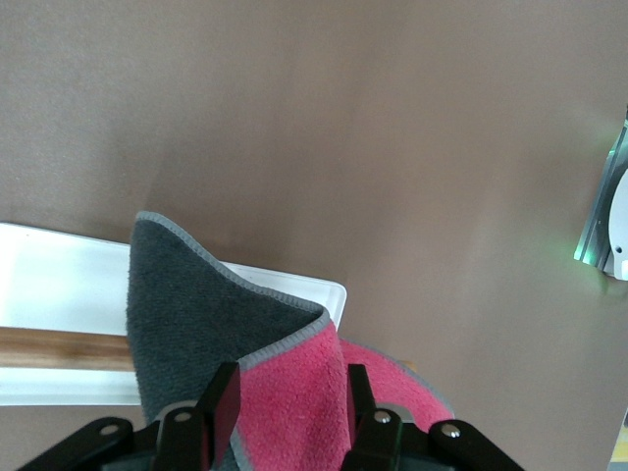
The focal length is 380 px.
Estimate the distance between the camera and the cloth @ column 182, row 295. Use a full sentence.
By my estimate, the cloth @ column 182, row 295 is 18.0 cm from the camera.
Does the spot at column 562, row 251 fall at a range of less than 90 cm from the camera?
yes
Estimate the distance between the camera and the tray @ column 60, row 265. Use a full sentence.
Relative to the camera, the tray @ column 60, row 265 sits at a depth of 22.9 cm.
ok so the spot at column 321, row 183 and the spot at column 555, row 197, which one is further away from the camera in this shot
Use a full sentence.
Of the spot at column 321, row 183 and the spot at column 555, row 197, the more distant from the viewpoint is the spot at column 555, row 197.
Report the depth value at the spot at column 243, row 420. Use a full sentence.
Looking through the camera, the spot at column 243, row 420 is about 14.6 cm away.
